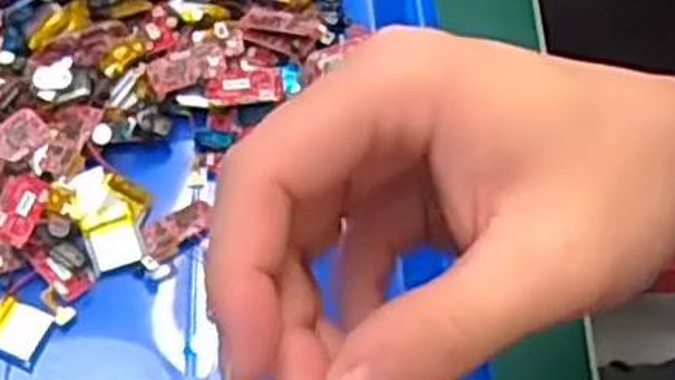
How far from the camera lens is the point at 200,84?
373 mm

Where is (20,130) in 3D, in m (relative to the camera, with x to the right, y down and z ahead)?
(-0.116, -0.022, 0.350)

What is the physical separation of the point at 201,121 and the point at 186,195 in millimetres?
32

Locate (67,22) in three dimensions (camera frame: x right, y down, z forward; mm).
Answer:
(-107, -66, 376)

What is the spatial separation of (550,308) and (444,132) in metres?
0.043

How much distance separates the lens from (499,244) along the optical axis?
0.707 feet

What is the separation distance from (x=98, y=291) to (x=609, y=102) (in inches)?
7.52

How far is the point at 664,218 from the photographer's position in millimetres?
222

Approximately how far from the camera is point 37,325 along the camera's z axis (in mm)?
327

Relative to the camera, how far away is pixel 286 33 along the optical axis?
387 millimetres

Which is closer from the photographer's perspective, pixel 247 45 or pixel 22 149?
pixel 22 149

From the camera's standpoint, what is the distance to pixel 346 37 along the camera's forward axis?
40.2cm

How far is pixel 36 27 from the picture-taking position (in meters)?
0.383

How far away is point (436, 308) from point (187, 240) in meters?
0.159

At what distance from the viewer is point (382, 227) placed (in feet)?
0.861

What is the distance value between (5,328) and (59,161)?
6.1 cm

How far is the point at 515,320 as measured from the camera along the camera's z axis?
21.1cm

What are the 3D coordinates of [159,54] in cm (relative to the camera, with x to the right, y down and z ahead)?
(-7.0, -5.4, 38.1)
